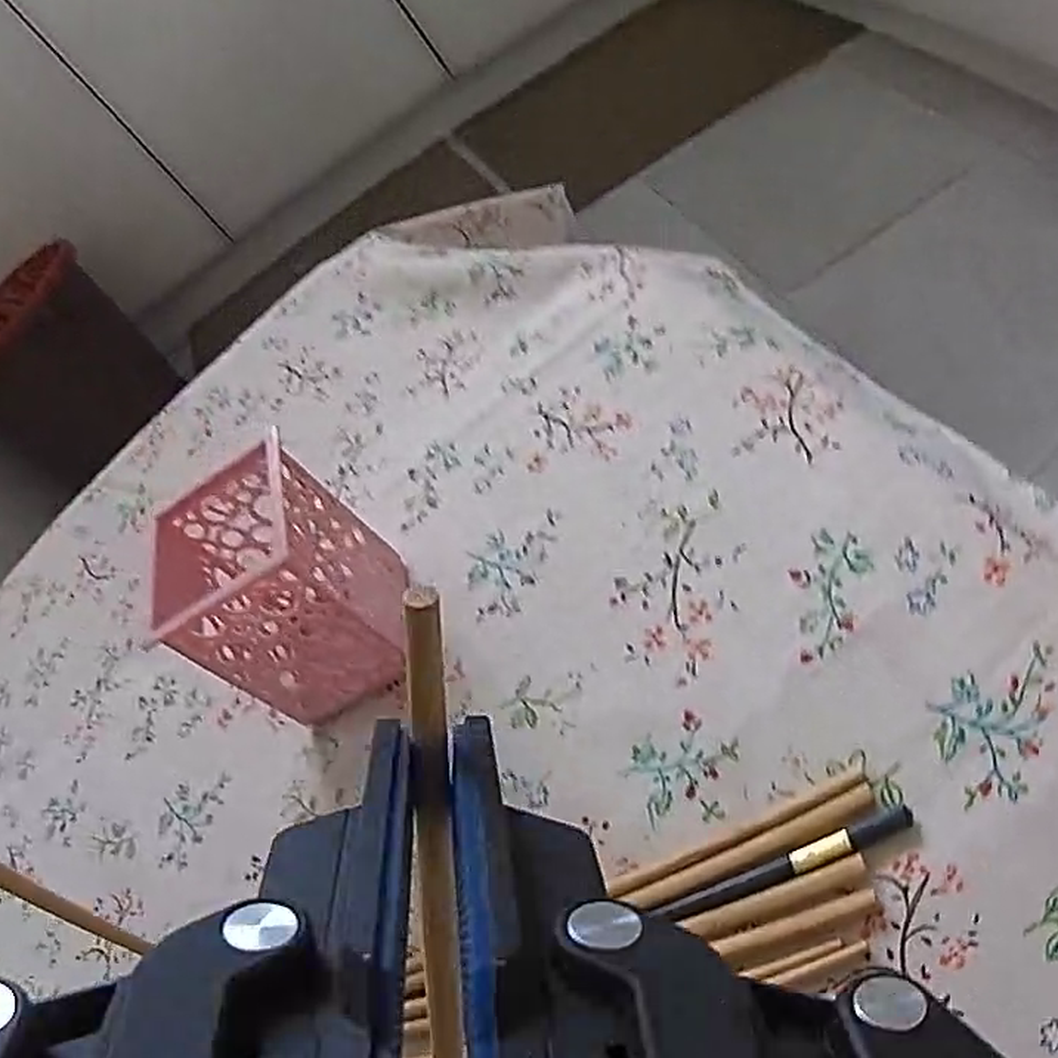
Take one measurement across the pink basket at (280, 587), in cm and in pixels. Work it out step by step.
Actual size ≈ 12.1 cm
Edges: (179, 499), (374, 690)
Size in the image = √((374 - 179)² + (690 - 499)²) = 273 px
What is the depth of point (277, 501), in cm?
34.6
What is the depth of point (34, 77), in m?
1.029
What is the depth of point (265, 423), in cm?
57.2
